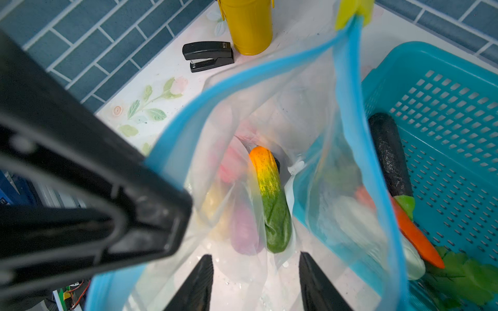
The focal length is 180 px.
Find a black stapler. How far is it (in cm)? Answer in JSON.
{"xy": [208, 54], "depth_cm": 37.1}
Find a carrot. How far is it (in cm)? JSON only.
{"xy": [408, 229], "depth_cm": 24.4}
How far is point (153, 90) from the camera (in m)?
0.42
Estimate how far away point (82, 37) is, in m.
0.37
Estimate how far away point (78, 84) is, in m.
0.41
